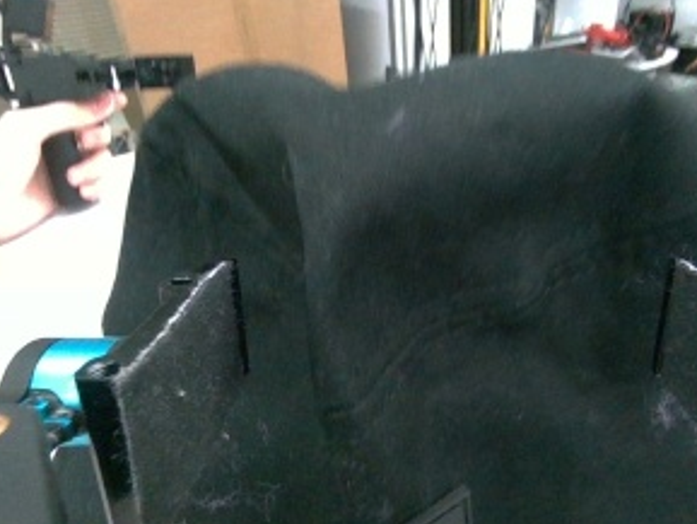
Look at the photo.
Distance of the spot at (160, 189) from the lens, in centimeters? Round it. It's roughly 17 cm from the lens.
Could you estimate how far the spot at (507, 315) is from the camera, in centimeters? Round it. 12 cm or so.
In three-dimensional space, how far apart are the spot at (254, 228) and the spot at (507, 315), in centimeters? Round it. It comes to 8 cm.
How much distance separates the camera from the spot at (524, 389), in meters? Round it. 0.13 m from the camera.
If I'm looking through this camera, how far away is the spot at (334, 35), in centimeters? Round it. I'd estimate 187 cm.
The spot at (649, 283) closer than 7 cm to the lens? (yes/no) No
